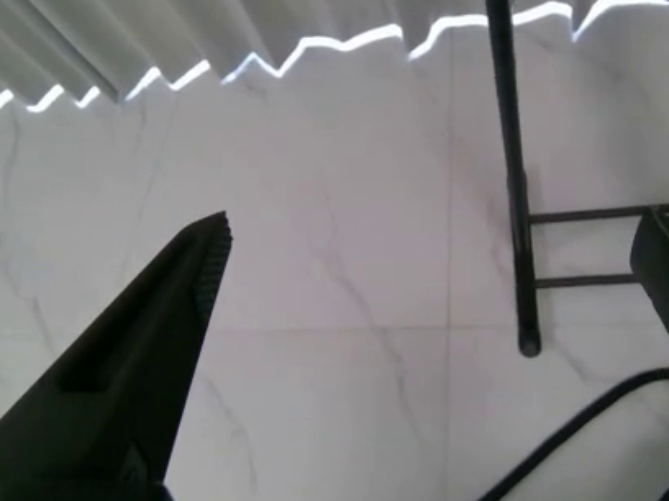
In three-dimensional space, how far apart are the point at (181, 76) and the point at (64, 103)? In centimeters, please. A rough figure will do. 40
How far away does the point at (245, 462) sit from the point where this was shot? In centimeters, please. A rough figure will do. 103
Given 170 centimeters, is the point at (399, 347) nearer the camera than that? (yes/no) Yes
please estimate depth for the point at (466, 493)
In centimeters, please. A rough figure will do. 89
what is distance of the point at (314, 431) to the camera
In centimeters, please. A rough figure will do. 102
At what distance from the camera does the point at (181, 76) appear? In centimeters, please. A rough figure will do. 159
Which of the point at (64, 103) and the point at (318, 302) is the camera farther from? point at (64, 103)
